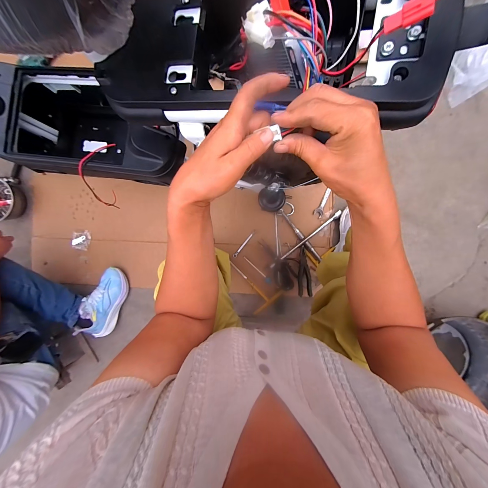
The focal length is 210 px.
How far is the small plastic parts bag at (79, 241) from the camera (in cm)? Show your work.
Opposite edges: (84, 230), (84, 250)
Physical span parallel to the image plane: about 8.7 cm
Apparent span = 250 - 230 = 20 px
Depth = focal length * physical span / apparent span = 210 * 8.7 / 20 = 91.3 cm
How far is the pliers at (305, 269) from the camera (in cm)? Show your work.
Opposite edges: (304, 248), (307, 294)
Physical span parallel to the image plane: about 17.4 cm
Apparent span = sqrt((307 - 304)^2 + (294 - 248)^2) = 46 px
Depth = focal length * physical span / apparent span = 210 * 17.4 / 46 = 79.4 cm
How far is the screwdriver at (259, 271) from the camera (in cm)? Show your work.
Opposite edges: (244, 256), (270, 283)
Physical span parallel to the image plane: about 15.0 cm
Apparent span = sqrt((270 - 244)^2 + (283 - 256)^2) = 37 px
Depth = focal length * physical span / apparent span = 210 * 15.0 / 37 = 85.1 cm
